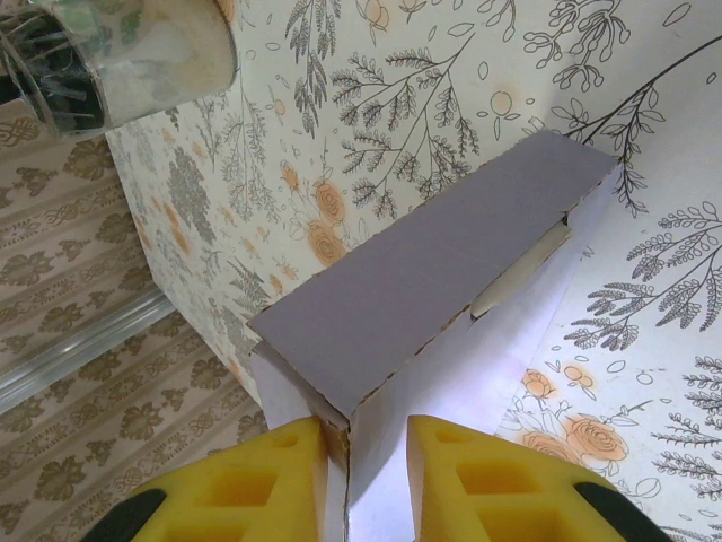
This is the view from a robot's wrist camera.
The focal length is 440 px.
Please identify which of the spot at (x=394, y=329) and the spot at (x=696, y=72) is nearest the camera.
Answer: the spot at (x=394, y=329)
Please identify which of the spot at (x=332, y=297) and the spot at (x=470, y=132) is nearest the camera.
Answer: the spot at (x=332, y=297)
Please identify which of the spot at (x=94, y=442) and the spot at (x=662, y=280) is nearest the camera.
Answer: the spot at (x=662, y=280)
Would you say the spot at (x=123, y=382) lies more than 50 in from where the camera is? Reply YES or NO.
Answer: NO
